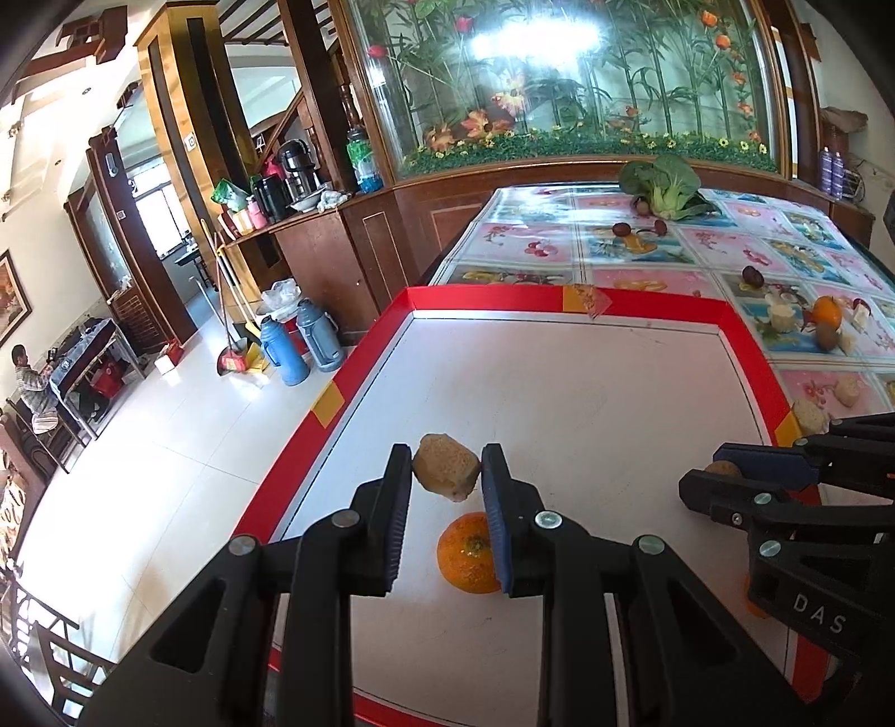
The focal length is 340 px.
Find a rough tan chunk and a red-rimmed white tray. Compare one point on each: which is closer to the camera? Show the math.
Rough tan chunk: at (446, 473), depth ≈ 11.4 cm
Red-rimmed white tray: at (565, 298), depth ≈ 23.5 cm
Depths: 11.4 < 23.5
Closer: rough tan chunk
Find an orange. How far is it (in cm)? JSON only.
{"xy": [467, 559], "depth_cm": 10.5}
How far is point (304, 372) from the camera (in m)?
1.634
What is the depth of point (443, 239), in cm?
142.4
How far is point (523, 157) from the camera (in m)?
1.141
